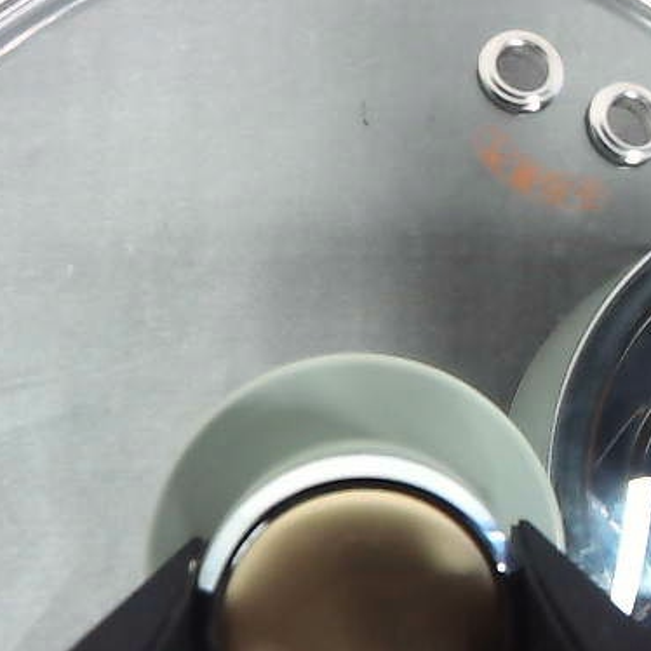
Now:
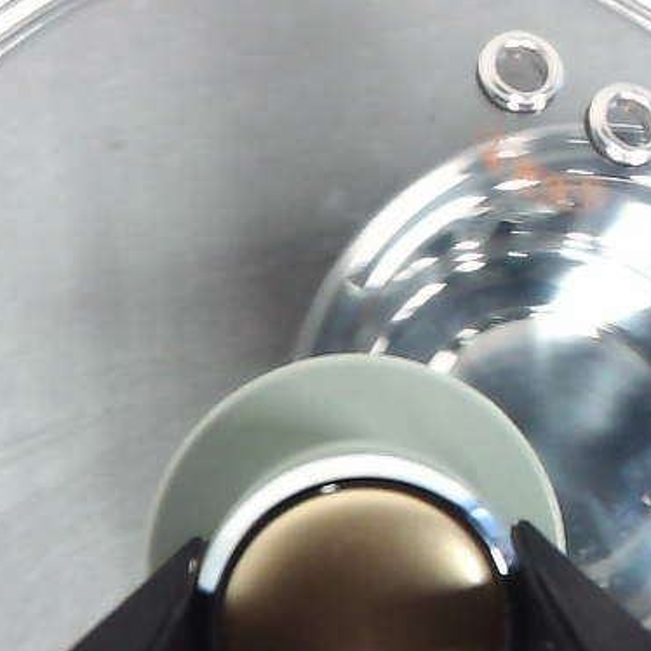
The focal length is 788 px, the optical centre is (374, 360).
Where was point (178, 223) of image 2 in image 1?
[417, 207]
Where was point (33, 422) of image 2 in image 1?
[252, 373]
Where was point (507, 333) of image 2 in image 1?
out of view
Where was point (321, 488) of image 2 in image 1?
moved
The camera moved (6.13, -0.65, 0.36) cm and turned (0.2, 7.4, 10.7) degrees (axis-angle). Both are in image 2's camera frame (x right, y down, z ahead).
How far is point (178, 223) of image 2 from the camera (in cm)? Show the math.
Match in image 1: (417, 207)
Lens distortion: small
Without the rotation = (417, 207) rotated by (-0.2, -7.4, -10.7) degrees = (287, 213)
Shift in x = 287 − 178 = 109 px
Pixels from centre = 287 − 374 = -87 px
Depth = (focal length × move right − pixels from centre × move ahead) ÷ shift = (788 × 6.13 − (-87) × 0.36) ÷ 109 = (4830.44 − (-31.32)) ÷ 109 = 4861.76 ÷ 109 = 44.6 cm
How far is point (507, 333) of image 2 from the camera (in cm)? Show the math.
Match in image 1: out of view, so can't triangulate
Depth ≈ 40.4 cm
